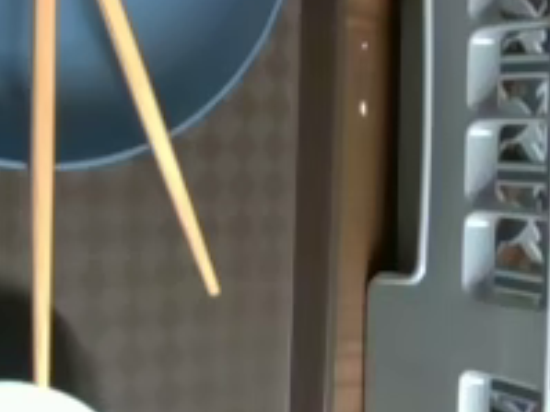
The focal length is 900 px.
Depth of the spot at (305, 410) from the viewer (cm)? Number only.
42.2
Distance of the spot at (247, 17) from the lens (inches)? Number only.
13.3
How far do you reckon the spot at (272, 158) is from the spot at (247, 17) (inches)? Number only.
3.2
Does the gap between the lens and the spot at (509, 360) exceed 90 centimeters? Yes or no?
No.
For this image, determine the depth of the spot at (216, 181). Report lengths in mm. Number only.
385
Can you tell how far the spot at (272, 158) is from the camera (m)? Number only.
0.402
